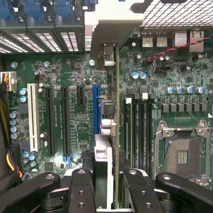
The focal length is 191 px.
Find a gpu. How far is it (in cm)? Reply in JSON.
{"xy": [109, 127], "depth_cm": 14.3}
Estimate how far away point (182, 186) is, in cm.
9.3
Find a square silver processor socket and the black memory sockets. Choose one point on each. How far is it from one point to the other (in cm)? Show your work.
Square silver processor socket: at (181, 153), depth ≈ 25.7 cm
Black memory sockets: at (138, 122), depth ≈ 25.3 cm
Offset in the image plane ≈ 7.4 cm
Depth offset = 25.7 − 25.3 = 0.4 cm
Straight-line distance = √(offset in the image plane² + depth offset²) = √(7.4² + 0.4²) = 7.4 cm
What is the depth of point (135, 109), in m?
0.249
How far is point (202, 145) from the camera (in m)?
0.258
